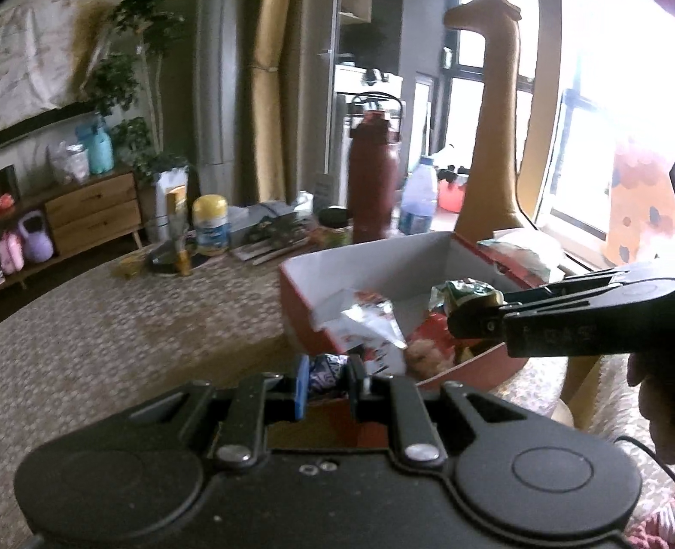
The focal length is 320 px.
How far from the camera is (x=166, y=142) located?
1494mm

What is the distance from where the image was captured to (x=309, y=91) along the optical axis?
145.0 cm

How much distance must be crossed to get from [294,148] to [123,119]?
0.98 metres

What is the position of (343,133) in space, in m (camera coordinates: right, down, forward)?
(0.036, -0.801, 1.712)

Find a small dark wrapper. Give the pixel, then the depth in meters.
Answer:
(326, 372), 0.127 meters

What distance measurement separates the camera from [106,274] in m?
0.51

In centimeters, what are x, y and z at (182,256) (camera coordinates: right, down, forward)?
(-27.2, -3.4, 51.8)

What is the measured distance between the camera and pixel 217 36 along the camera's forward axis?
120.6 centimetres

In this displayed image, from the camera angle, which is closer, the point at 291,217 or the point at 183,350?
the point at 183,350

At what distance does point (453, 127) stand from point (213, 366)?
2.88 metres

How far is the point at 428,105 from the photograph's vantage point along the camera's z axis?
2.35 m

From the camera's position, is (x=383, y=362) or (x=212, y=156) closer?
(x=383, y=362)

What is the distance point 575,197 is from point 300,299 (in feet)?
8.58

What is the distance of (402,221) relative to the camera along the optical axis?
2.032ft

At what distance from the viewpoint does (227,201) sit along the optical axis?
1.72 metres

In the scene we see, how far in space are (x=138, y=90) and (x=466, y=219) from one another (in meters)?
1.66

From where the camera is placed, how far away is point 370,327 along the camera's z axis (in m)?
0.32

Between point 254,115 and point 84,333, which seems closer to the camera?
point 84,333
